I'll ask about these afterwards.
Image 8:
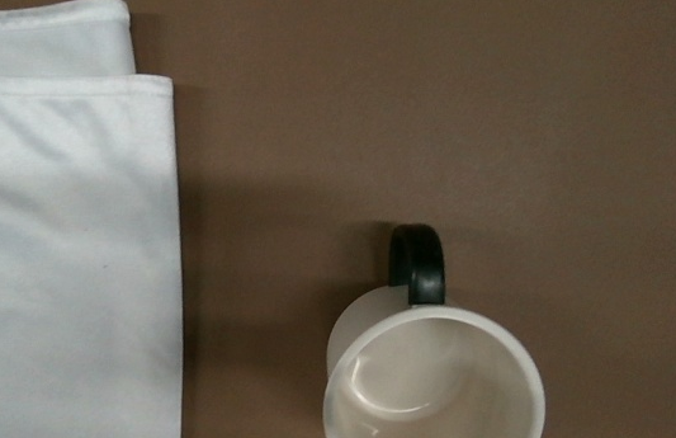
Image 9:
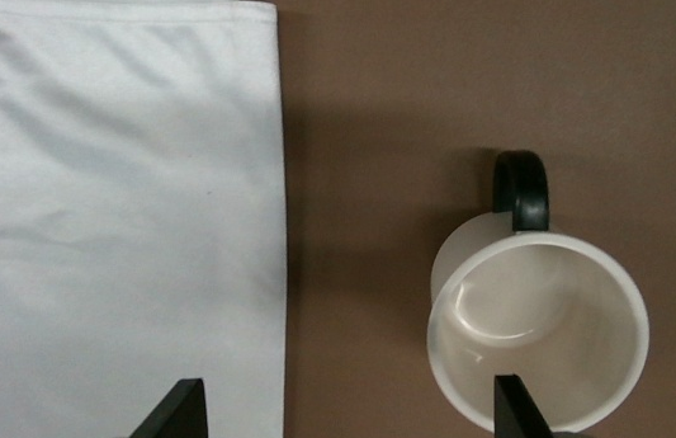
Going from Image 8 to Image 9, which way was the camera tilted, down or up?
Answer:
Down
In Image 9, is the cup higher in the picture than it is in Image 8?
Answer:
Yes
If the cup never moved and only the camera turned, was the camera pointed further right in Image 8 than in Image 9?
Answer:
Yes
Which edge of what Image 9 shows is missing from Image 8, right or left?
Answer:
Left
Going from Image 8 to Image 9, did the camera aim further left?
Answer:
Yes
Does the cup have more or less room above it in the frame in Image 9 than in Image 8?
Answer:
Less
